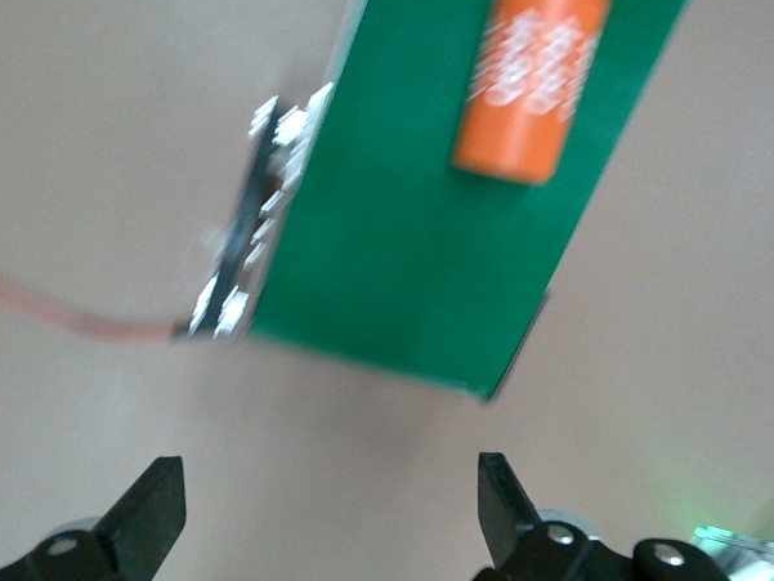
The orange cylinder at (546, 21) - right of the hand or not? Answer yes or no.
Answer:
Yes
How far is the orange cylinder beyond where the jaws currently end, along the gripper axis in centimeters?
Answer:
6.4 cm
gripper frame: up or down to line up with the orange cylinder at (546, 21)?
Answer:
Up
